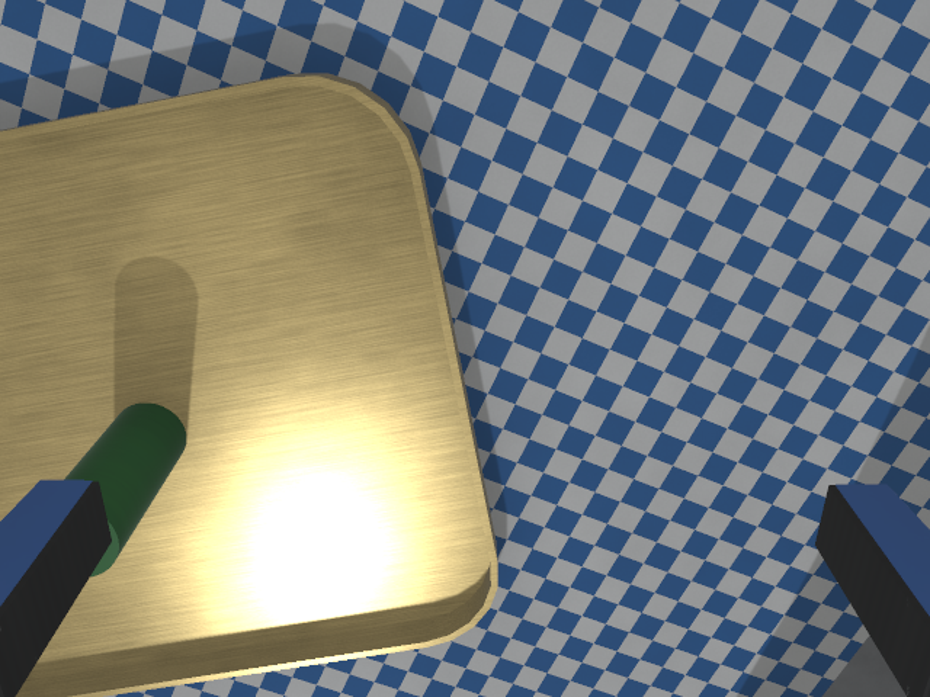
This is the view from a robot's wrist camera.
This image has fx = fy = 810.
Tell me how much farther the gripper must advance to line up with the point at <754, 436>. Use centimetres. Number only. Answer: 17.7
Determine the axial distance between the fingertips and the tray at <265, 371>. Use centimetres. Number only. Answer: 17.3
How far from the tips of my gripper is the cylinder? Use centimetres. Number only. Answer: 18.7
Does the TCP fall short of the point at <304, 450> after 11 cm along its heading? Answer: Yes.
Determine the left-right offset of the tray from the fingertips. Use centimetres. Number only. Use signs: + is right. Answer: -7.2
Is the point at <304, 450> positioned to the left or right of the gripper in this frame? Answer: left
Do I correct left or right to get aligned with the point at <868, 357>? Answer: right
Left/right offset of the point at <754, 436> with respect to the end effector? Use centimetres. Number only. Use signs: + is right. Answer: 11.1
